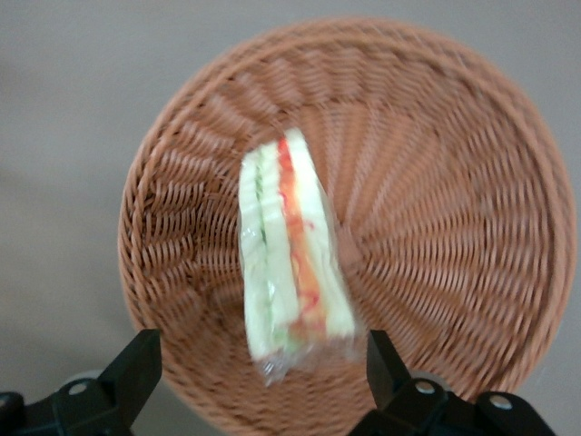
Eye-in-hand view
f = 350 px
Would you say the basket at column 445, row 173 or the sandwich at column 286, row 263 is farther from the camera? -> basket
